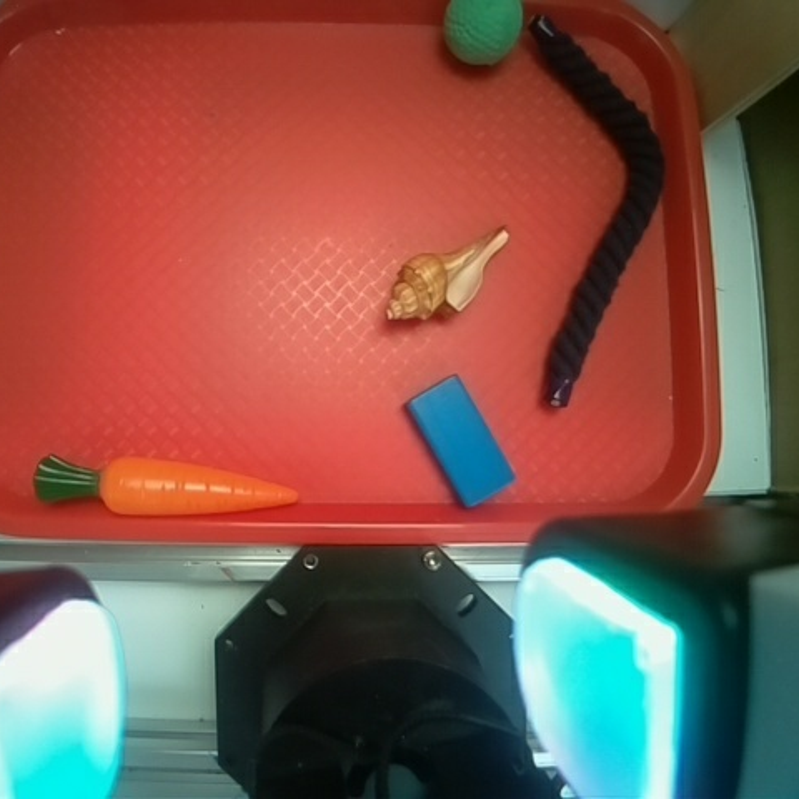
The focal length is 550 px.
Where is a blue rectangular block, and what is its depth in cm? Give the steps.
Position in the image: (458, 440)
Endpoints: (429, 388), (492, 498)
Apparent size = sqrt((492 - 429)**2 + (498 - 388)**2) = 127 px
Real size ~ 6.4 cm
Distance = focal length * real size / apparent size = 550 * 6.4 / 127 = 27.7 cm
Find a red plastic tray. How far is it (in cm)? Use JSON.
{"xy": [153, 200], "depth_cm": 29.1}
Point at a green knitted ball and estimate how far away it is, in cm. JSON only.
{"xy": [483, 29], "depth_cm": 27.0}
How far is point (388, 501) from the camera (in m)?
0.286
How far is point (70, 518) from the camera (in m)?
0.270
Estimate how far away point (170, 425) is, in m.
0.285
